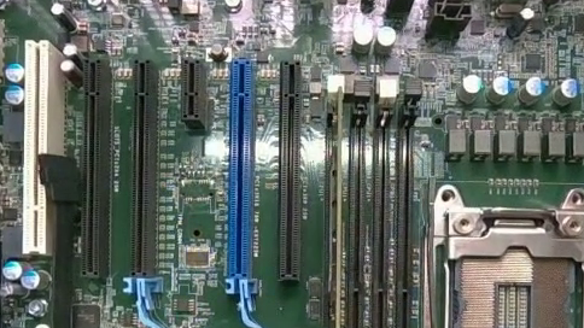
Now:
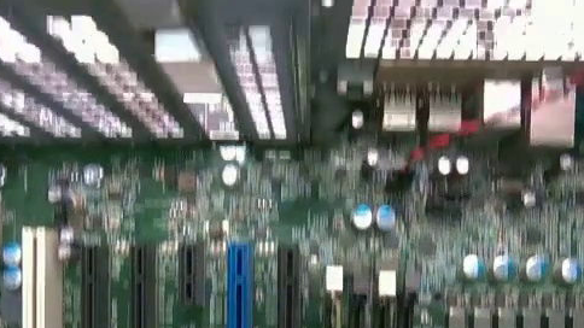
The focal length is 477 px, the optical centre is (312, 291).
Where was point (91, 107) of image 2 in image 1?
out of view
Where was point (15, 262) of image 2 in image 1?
[17, 80]
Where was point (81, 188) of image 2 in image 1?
[84, 14]
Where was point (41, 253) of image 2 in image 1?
[44, 64]
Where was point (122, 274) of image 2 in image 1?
[124, 98]
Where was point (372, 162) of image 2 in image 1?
out of view
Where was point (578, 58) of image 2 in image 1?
out of view
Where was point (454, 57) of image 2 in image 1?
out of view
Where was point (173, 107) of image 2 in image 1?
out of view
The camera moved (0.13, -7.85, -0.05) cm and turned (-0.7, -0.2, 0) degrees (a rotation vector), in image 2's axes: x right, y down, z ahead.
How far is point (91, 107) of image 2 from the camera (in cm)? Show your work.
Match in image 1: out of view, so can't triangulate
Depth ≈ 16.1 cm
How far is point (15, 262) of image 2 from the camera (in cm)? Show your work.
Match in image 1: (17, 80)
Lens distortion: small
With the camera's turn undone = (17, 80) rotated by (0.7, 0.2, 0) degrees = (18, 73)
Parallax in y = 73 − 262 = -189 px
Pixels from centre = 73 − 291 = -218 px
Depth = (focal length × move down − pixels from centre × move ahead) / parallax = (477 × (-7.85) − (-218) × (-0.05)) / (-189) = (-3744.45 − 10.9) / (-189) = -3755.35 / (-189) = 19.9 cm
